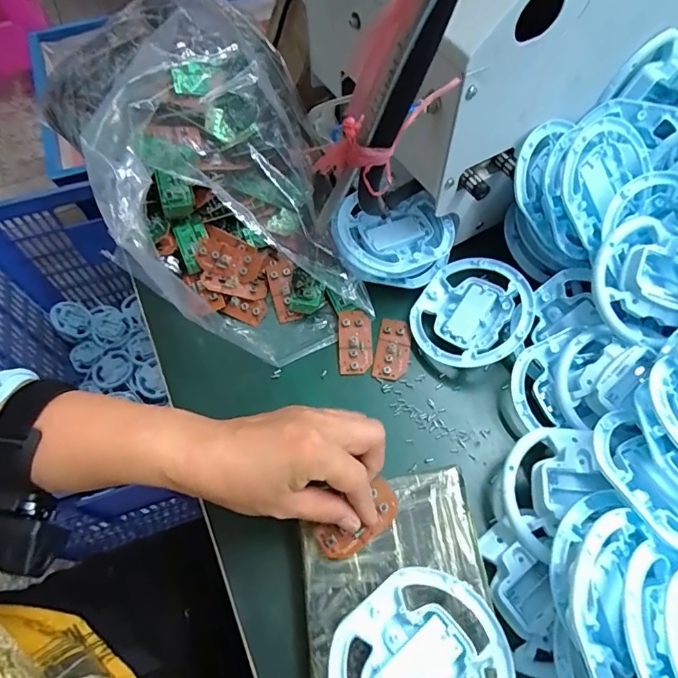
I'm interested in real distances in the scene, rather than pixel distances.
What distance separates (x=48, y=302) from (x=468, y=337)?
3.930 ft

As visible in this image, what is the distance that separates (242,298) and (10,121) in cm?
177.2

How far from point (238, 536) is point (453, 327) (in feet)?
0.808

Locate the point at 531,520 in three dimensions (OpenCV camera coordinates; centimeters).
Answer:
(13.5, 12.8, 33.2)

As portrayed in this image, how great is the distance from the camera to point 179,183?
17.29 inches

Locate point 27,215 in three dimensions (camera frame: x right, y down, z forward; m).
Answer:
(-0.652, -0.258, 1.036)

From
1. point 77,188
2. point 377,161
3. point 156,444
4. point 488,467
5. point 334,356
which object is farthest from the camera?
point 77,188

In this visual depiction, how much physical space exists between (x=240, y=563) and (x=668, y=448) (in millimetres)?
299

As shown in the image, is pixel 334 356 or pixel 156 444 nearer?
pixel 156 444

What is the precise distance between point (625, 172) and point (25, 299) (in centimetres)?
123.0

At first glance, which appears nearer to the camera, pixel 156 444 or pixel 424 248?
pixel 156 444

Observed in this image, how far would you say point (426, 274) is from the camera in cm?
44.9

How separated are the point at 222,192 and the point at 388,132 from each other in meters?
0.190

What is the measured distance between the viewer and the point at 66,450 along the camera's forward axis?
0.286m

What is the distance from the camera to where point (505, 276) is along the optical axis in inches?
16.83

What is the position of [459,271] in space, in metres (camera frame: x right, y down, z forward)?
(0.113, -0.062, 0.444)

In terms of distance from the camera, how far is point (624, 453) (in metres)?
0.319

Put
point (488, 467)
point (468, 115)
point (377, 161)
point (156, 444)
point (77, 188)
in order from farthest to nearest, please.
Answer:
point (77, 188), point (488, 467), point (468, 115), point (156, 444), point (377, 161)

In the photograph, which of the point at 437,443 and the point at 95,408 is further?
the point at 437,443

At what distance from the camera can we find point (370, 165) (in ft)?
0.871

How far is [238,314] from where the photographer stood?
45.5 cm

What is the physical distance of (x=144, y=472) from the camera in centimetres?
29.1

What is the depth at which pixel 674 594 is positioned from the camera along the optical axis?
0.252m
